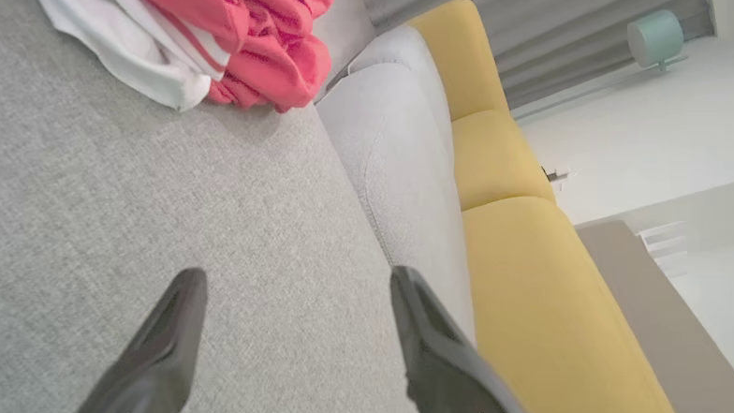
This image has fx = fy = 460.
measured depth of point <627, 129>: 2.61 m.
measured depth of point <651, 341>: 1.34 m.
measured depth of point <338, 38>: 2.32 m.
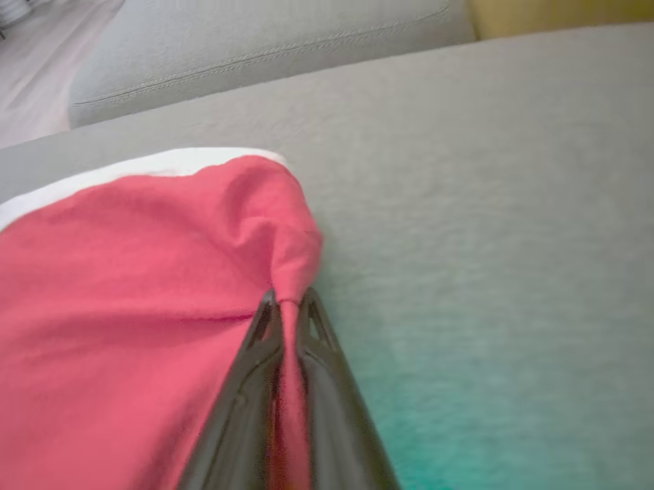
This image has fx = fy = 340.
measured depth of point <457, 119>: 0.20 m.
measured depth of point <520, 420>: 0.11 m.
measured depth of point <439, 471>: 0.10 m.
